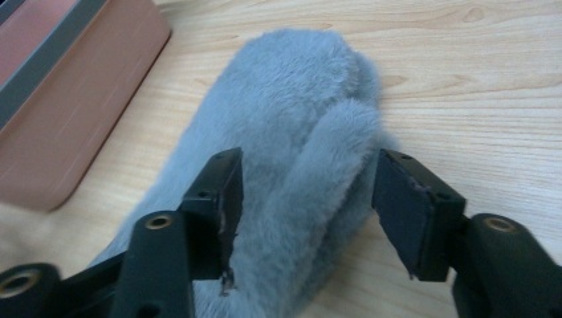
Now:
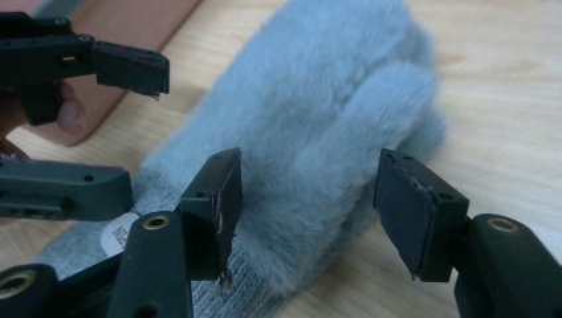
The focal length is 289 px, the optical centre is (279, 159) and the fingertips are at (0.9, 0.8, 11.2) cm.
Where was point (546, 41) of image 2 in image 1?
[473, 56]
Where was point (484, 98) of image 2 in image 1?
[428, 115]
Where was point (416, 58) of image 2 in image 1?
[361, 95]
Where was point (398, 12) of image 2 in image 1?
[339, 55]
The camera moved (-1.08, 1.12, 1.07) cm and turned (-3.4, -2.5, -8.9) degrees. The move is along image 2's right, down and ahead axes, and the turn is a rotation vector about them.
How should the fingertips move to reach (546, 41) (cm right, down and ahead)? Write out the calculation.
Match in image 1: (473, 56)
Lens distortion: small
Without the rotation = (473, 56) rotated by (3.4, 2.5, 8.9) degrees = (512, 67)
Parallax in x = 512 − 546 = -34 px
Pixels from centre = 512 − 279 = 233 px
Depth = (focal length × move right − pixels from centre × move ahead) / parallax = (289 × (-1.08) − 233 × 1.07) / (-34) = (-312.12 − 249.31) / (-34) = -561.43 / (-34) = 16.5 cm
Right of the camera ≈ 15.4 cm
Down from the camera ≈ -6.8 cm
From the fingertips = (right, down, depth) − fingertips = (15.4, -6.8, 16.5) − (0.9, 0.8, 11.2) = (14.5, -7.6, 5.3) cm
Between the fingers? no
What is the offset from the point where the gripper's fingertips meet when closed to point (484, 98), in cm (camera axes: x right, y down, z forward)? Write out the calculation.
Match in image 1: (428, 115)
Lens distortion: small
Without the rotation = (428, 115) rotated by (3.4, 2.5, 8.9) degrees = (452, 122)
Parallax in x = 452 − 484 = -32 px
Pixels from centre = 452 − 279 = 173 px
Depth = (focal length × move right − pixels from centre × move ahead) / parallax = (289 × (-1.08) − 173 × 1.07) / (-32) = (-312.12 − 185.11) / (-32) = -497.23 / (-32) = 15.5 cm
Right of the camera = (x − centre x) × depth / focal length = (484 − 279) × 15.5 / 289 = 11.0 cm
Down from the camera = (y − centre y) × depth / focal length = (98 − 159) × 15.5 / 289 = -3.3 cm
From the fingertips = (right, down, depth) − fingertips = (11.0, -3.3, 15.5) − (0.9, 0.8, 11.2) = (10.1, -4.1, 4.3) cm
Between the fingers? no
